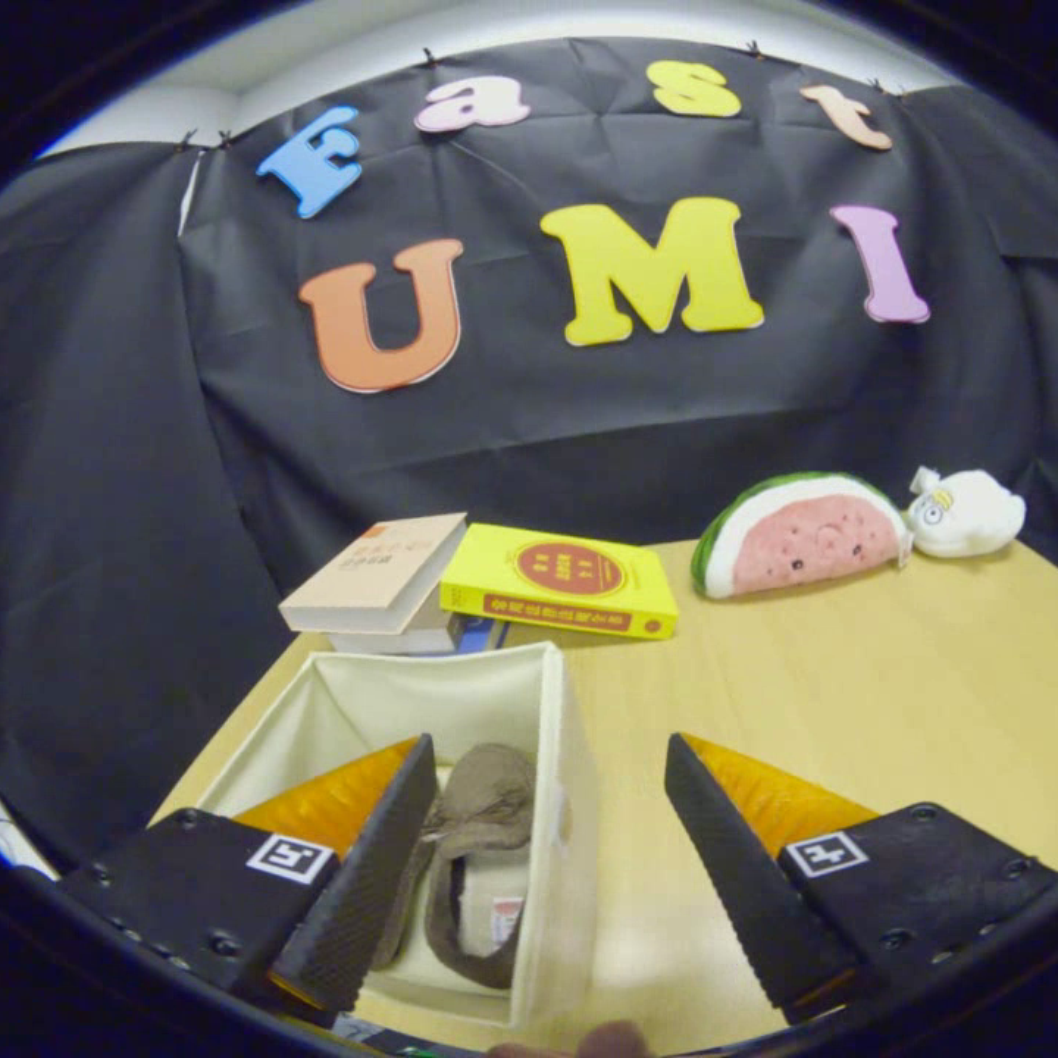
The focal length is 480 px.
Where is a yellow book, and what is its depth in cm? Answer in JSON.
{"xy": [562, 582], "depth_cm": 53.6}
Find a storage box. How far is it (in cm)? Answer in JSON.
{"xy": [550, 735], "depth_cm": 21.5}
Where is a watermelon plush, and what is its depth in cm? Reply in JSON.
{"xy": [800, 532], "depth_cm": 53.3}
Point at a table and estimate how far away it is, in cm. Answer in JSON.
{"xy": [932, 691], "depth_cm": 33.0}
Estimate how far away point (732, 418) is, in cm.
78.7
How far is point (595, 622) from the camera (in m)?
0.52
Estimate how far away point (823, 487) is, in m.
0.54
